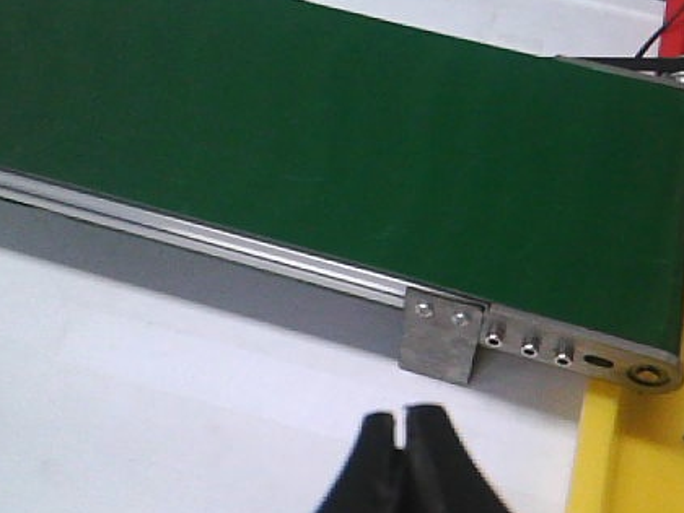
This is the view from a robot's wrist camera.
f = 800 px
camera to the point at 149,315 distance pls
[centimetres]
Roughly 39.7 cm
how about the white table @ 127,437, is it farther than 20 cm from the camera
Yep
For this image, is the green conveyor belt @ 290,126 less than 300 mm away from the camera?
Nope
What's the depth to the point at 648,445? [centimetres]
Roughly 35.4 cm
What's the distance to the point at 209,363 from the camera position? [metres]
Roughly 0.382 m
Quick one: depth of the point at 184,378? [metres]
Roughly 0.378 m
